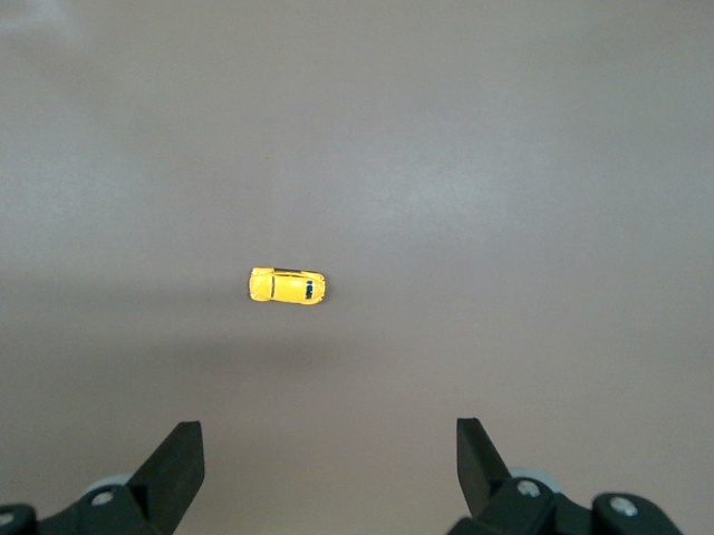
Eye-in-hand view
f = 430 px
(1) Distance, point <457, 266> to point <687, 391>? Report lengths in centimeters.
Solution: 38.9 cm.
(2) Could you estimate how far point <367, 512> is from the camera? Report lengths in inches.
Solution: 25.6 in.
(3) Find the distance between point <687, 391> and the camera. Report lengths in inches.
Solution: 24.8 in.
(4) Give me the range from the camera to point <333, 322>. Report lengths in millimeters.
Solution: 624 mm.
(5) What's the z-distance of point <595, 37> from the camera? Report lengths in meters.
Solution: 0.582 m.
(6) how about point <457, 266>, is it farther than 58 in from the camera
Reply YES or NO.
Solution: NO.
